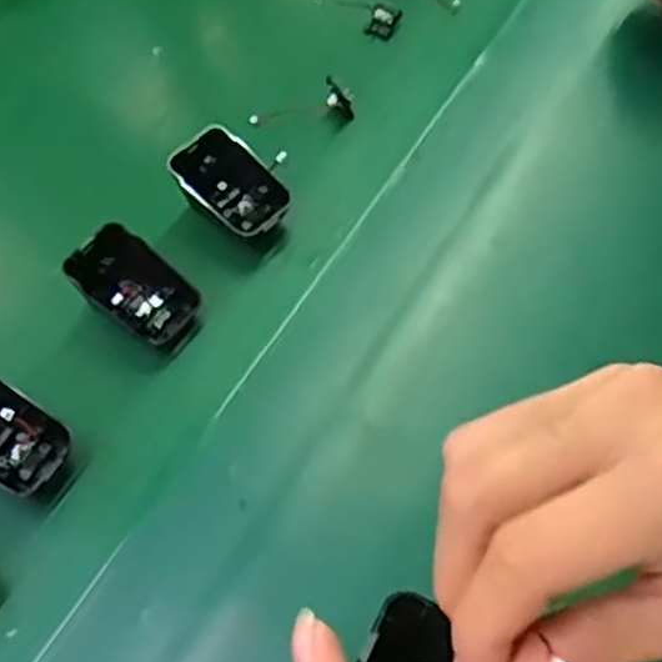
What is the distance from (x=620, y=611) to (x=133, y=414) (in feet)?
1.041

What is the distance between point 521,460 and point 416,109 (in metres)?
0.427

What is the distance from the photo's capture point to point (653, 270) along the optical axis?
18.74 inches

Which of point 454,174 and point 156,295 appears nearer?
point 156,295

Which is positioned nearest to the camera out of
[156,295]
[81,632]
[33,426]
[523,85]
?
[81,632]

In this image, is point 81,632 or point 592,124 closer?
point 81,632

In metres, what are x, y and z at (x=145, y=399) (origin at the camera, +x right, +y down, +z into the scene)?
(-0.103, 0.038, 0.470)

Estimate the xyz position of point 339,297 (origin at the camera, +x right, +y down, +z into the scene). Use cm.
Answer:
(0.5, -1.8, 48.6)

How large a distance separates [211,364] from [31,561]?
5.47 inches

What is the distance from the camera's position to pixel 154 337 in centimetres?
46.8

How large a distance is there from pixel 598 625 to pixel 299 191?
14.82 inches

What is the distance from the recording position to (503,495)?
0.202 metres

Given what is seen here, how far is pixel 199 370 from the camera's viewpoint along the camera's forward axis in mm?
469

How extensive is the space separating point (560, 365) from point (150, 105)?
57.8cm

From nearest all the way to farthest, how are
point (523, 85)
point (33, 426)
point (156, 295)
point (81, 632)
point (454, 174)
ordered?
point (81, 632), point (33, 426), point (156, 295), point (454, 174), point (523, 85)

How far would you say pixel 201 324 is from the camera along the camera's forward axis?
18.81 inches

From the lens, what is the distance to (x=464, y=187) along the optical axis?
51.7 cm

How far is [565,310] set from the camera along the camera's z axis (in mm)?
452

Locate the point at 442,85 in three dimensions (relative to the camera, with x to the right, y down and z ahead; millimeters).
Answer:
(78, -171, 602)

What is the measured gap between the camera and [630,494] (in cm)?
18.6

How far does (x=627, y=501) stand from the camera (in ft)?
0.609

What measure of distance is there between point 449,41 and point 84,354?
1.118 ft

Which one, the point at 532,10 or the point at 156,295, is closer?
the point at 156,295
